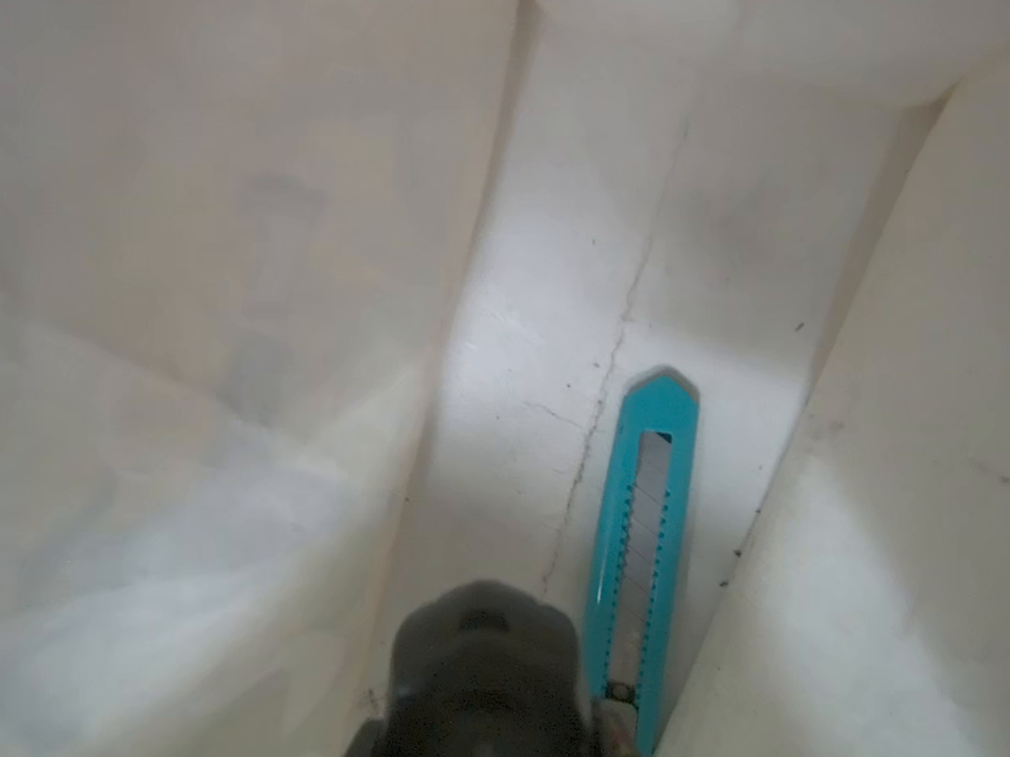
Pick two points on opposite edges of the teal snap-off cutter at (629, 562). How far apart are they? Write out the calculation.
True span ≈ 2.9 cm
Edge pixels: (592, 558), (679, 569)
Span in pixels = sqrt((679 - 592)^2 + (569 - 558)^2) = 88 px
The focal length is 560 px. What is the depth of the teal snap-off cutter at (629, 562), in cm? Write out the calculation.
Distance = focal length * true span / span in pixels = 560 * 2.9 / 88 = 18.5 cm
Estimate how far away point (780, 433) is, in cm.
18.0
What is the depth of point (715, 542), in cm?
19.1
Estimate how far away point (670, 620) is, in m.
0.20
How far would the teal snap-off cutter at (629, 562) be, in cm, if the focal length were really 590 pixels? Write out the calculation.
Distance = focal length * true span / span in pixels = 590 * 2.9 / 88 = 19.4 cm
